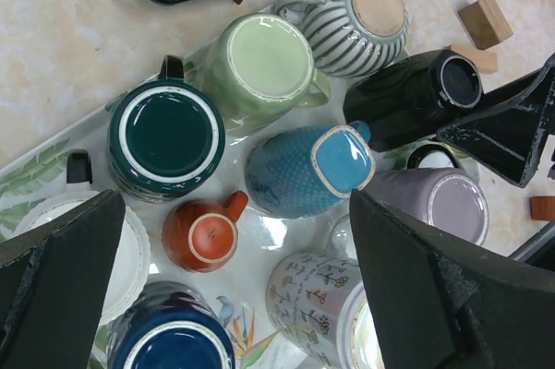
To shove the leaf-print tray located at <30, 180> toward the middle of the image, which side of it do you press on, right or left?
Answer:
left
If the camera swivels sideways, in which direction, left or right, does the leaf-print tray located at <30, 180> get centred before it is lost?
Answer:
left
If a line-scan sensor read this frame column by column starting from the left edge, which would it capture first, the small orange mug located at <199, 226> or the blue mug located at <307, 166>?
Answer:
the small orange mug
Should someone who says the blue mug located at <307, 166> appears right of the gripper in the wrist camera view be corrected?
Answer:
no
